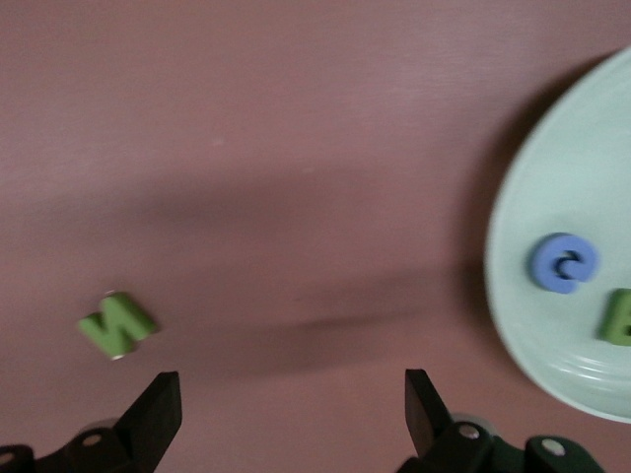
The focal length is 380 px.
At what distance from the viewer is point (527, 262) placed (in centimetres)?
20.4

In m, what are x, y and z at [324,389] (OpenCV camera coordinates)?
(0.004, 0.093, 0.232)

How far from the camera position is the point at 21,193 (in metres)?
0.208

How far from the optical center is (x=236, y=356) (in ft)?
0.750

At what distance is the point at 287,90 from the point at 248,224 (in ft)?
0.238

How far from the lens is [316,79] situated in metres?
0.190

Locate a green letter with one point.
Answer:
(619, 317)

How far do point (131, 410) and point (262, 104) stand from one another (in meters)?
0.146

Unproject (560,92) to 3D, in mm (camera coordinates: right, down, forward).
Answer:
(121, -73, 188)

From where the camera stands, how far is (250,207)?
206 mm

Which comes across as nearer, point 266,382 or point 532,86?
point 532,86

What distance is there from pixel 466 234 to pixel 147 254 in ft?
0.582

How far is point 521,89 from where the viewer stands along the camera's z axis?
0.617 feet

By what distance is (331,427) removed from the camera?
0.239m

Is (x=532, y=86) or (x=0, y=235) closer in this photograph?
(x=532, y=86)

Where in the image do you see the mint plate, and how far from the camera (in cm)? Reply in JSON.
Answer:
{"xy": [551, 326], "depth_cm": 21.2}

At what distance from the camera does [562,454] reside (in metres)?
0.091

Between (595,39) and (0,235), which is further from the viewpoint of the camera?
(0,235)

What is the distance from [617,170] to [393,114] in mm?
118
